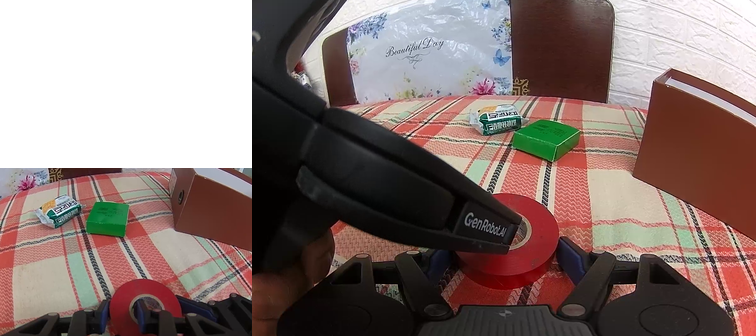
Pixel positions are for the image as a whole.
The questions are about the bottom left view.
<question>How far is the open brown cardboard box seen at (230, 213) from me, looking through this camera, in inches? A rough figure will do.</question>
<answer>Around 7 in</answer>
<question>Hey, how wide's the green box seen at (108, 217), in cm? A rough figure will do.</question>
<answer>Around 6 cm</answer>
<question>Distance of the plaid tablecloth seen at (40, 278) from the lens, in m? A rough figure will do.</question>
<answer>Around 0.17 m</answer>
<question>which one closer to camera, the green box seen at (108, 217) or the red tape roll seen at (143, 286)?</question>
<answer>The red tape roll</answer>
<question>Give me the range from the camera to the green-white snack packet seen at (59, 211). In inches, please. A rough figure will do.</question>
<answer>Around 9 in</answer>
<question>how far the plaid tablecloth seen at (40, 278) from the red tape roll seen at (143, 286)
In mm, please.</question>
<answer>Around 116 mm</answer>
